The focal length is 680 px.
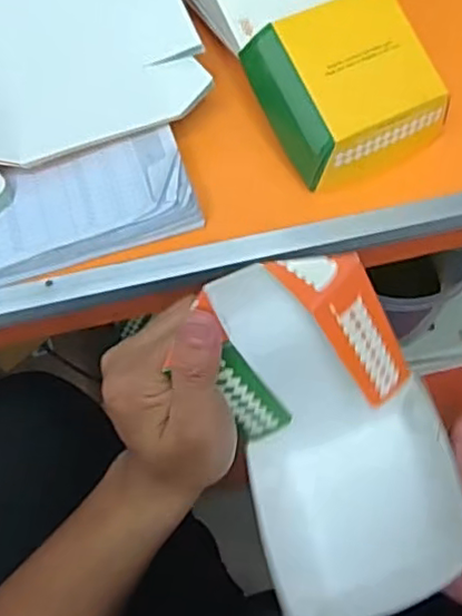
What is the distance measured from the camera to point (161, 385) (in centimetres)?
33.2

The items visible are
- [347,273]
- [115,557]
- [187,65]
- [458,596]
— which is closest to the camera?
[347,273]

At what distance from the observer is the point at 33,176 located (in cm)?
46.8

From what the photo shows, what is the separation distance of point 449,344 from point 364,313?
30.40 inches

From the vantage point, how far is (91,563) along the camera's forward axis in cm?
38.1

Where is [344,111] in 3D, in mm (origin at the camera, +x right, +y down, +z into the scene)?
(73, -125, 430)

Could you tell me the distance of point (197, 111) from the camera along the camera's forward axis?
1.655ft

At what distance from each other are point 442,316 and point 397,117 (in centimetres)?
66.2

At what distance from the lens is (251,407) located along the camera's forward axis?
0.380 metres

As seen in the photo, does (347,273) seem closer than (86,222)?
Yes

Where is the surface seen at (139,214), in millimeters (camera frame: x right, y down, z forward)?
(-56, -59, 442)

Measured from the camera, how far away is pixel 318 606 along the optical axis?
0.386 metres

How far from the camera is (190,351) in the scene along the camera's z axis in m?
0.321

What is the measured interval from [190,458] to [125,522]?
64 mm

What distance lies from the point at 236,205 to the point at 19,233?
14.2 centimetres

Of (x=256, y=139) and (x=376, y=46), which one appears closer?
(x=376, y=46)

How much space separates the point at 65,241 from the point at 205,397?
0.554ft

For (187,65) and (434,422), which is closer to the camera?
(434,422)

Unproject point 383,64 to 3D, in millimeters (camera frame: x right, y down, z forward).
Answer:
(100, -159, 436)

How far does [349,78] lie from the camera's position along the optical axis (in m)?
0.433

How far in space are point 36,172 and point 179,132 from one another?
0.334 ft

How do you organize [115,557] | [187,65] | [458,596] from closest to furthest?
[115,557]
[458,596]
[187,65]

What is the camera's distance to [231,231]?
0.470 m
